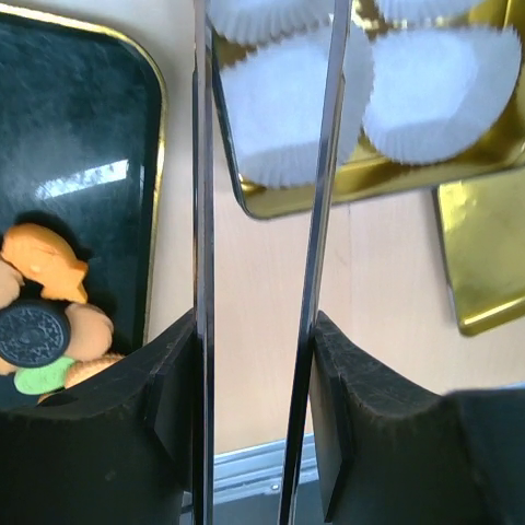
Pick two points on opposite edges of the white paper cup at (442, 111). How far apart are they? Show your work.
Physical size ≈ 7.1 cm
Edges: (442, 28), (442, 160)
Size in pixels = 160 - 28 = 132 px
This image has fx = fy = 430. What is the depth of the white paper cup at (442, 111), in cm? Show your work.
Distance from the camera = focal length · physical size / size in pixels = 430 · 7.1 / 132 = 23.1 cm
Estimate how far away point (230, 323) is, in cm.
33.7
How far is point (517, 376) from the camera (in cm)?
45.6
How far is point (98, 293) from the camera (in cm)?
29.5
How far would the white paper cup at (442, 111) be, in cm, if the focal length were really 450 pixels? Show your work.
Distance from the camera = focal length · physical size / size in pixels = 450 · 7.1 / 132 = 24.2 cm
